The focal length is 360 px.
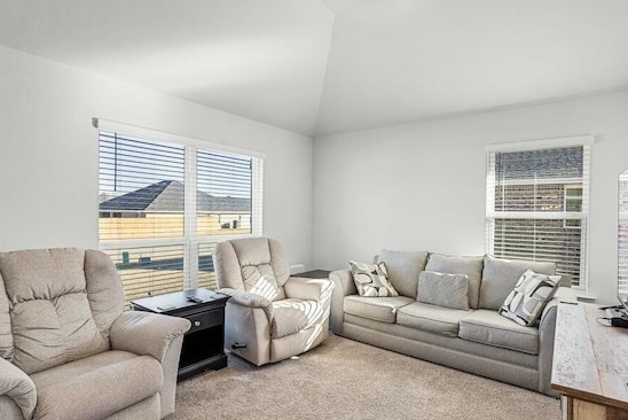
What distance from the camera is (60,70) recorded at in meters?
2.87

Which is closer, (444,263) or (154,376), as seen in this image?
(154,376)

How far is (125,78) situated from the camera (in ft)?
10.6

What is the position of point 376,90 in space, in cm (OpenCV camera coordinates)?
(70, -133, 406)

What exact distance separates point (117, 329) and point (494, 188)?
3706 mm

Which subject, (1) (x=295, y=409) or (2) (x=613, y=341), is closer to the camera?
(2) (x=613, y=341)

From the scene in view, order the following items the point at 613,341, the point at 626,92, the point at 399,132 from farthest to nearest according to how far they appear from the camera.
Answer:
the point at 399,132, the point at 626,92, the point at 613,341

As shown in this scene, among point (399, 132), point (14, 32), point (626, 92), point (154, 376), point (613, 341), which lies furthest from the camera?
point (399, 132)

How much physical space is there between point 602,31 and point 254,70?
2.93 m

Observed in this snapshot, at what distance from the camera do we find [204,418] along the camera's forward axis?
7.63 feet

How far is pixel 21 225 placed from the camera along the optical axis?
267cm

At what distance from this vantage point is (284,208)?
4.90 meters

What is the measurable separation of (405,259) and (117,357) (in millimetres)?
2840

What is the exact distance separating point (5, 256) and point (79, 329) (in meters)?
0.61

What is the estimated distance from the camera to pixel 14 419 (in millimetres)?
1672

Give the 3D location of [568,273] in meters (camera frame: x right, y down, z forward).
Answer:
(2.51, 0.63, 3.44)

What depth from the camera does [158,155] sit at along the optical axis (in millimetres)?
3598

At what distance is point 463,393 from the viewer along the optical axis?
8.60 feet

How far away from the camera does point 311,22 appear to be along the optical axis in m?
3.30

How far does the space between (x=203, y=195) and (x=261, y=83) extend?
1.36 meters

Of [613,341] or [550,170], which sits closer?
[613,341]

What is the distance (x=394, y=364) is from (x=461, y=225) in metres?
1.74

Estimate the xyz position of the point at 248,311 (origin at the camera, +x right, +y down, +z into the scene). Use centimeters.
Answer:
(-55, 85, 306)
